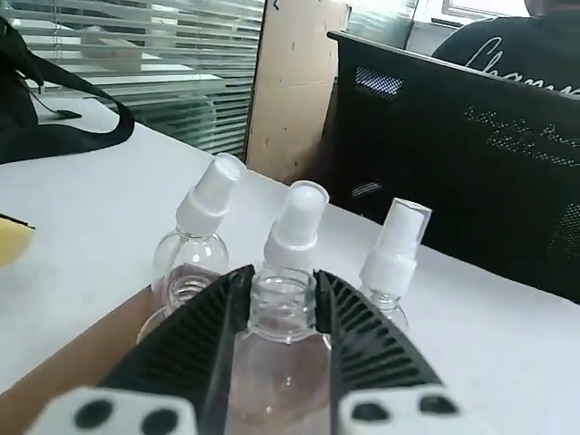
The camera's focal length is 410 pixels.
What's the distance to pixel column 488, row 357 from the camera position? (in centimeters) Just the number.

32

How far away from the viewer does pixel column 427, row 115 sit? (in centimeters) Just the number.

52

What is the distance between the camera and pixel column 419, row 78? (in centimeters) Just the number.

49

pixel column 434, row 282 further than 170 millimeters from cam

Yes.

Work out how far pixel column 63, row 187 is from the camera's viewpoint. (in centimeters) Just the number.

43

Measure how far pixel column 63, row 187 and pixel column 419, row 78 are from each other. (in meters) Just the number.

0.42

